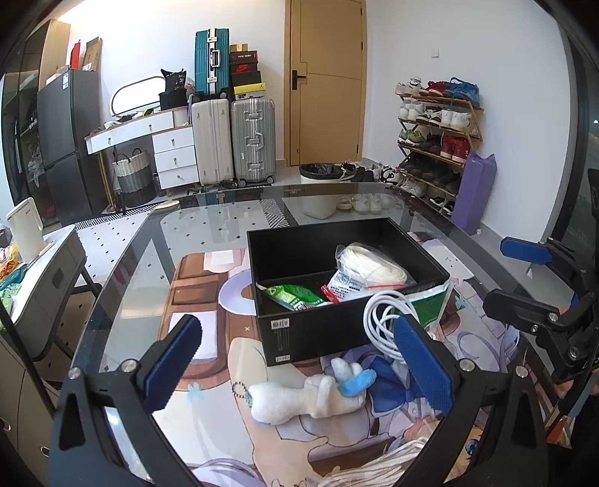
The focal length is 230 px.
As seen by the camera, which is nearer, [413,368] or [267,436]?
[413,368]

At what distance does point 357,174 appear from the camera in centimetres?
193.9

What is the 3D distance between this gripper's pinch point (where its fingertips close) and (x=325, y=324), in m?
0.047

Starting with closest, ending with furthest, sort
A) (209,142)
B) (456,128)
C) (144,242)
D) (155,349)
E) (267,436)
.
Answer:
(155,349)
(267,436)
(144,242)
(456,128)
(209,142)

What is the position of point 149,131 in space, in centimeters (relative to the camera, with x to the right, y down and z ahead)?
(-115.0, -90.6, 133.1)

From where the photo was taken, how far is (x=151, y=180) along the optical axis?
5.424 ft

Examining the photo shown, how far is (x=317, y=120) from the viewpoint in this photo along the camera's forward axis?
2164 mm

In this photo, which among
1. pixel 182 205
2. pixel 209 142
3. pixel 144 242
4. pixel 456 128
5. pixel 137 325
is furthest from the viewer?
pixel 209 142

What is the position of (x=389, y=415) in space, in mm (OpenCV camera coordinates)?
(76, 138, 143)

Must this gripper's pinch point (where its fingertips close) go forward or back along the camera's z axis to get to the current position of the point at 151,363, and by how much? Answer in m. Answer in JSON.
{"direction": "back", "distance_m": 0.065}

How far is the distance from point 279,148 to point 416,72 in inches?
62.17

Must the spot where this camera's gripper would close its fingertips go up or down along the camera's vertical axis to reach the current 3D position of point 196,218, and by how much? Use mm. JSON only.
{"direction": "up", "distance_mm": 98}

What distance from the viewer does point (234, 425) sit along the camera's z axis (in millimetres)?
138

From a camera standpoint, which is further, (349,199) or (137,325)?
(349,199)

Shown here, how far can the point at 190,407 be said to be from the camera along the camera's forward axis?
0.474 feet

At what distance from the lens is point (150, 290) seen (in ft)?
0.851

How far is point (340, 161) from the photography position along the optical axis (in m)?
2.526

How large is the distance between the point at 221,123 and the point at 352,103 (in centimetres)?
149.3

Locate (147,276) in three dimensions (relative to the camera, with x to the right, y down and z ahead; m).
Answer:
(-0.222, 0.040, 0.284)

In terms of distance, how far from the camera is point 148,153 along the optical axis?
1.584 m

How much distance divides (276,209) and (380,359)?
0.357 metres

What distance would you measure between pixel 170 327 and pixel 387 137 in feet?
8.008

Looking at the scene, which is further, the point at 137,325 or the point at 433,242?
the point at 433,242

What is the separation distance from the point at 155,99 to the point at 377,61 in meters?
2.226

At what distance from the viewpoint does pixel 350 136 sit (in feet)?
7.778

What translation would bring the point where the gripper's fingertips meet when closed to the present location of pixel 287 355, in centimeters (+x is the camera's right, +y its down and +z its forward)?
(-0.9, 5.6, 5.1)

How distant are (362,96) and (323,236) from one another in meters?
2.600
